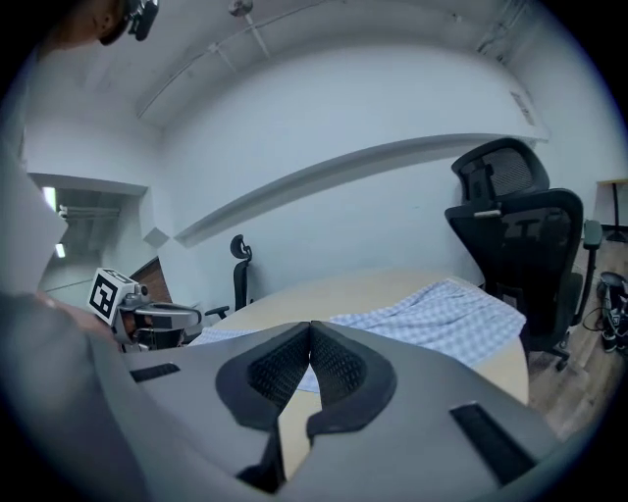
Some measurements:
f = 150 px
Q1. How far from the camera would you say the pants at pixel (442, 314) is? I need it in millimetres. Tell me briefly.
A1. Around 233 millimetres.

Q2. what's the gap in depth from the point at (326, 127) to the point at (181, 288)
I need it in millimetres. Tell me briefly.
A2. About 402 millimetres.

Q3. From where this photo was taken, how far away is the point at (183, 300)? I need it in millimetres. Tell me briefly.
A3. Roughly 1327 millimetres.

